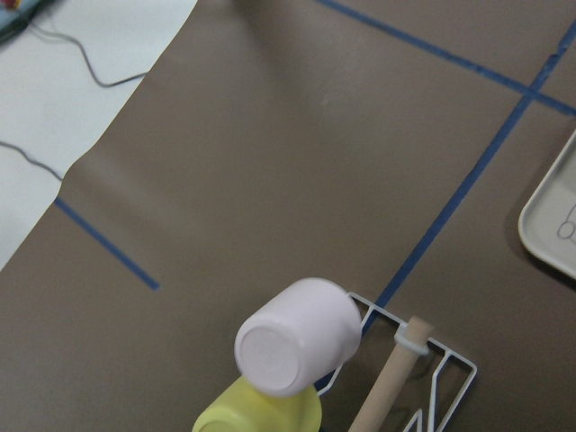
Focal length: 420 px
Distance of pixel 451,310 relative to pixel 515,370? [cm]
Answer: It comes to 7.3cm.
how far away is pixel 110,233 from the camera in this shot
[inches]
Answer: 19.9in, roughly.
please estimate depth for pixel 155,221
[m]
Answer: The depth is 0.493m.
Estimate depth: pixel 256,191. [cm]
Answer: 47.0cm or so.
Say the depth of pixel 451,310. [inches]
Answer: The depth is 15.6in.
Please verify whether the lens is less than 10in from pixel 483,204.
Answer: No
